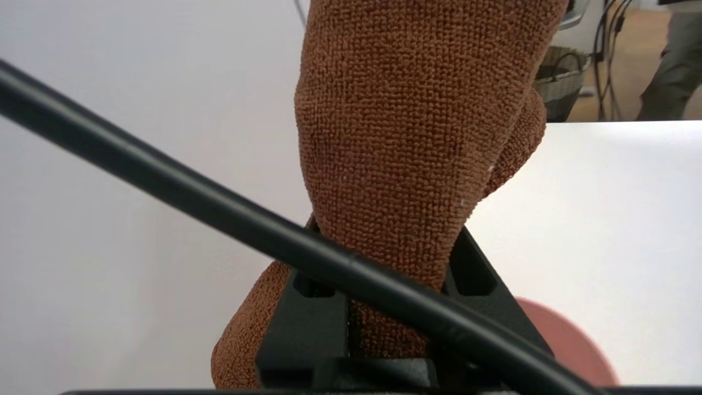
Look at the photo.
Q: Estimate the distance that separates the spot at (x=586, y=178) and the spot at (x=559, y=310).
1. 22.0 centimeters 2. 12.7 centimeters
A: 1. 22.0 centimeters
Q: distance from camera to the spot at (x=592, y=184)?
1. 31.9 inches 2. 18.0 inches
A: 2. 18.0 inches
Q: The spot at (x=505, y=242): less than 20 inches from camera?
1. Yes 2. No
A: 1. Yes
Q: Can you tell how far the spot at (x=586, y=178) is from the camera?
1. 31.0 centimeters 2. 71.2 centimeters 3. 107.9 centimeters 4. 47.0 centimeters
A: 4. 47.0 centimeters
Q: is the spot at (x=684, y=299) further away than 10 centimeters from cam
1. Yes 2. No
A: 1. Yes
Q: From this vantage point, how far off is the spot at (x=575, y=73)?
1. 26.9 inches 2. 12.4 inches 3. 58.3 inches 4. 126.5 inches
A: 3. 58.3 inches
